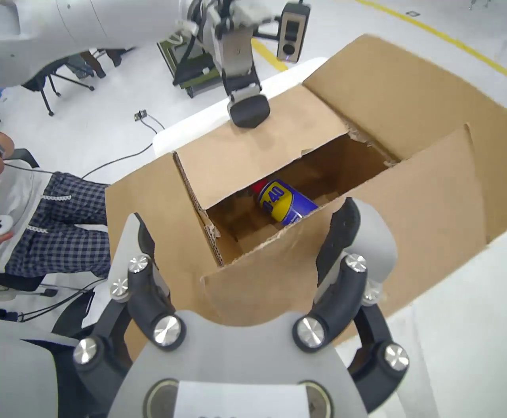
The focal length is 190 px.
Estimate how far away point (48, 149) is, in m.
1.674
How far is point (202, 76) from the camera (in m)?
1.461
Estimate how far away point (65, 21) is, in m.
0.223
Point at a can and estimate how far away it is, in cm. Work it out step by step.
Pixel: (283, 201)
Opposite edges: (275, 219), (296, 190)
Size in pixels = √((296 - 275)² + (219 - 190)²) = 36 px
Physical size ≈ 6.1 cm
Distance from the camera = focal length × physical size / size in pixels = 190 × 6.1 / 36 = 32.2 cm
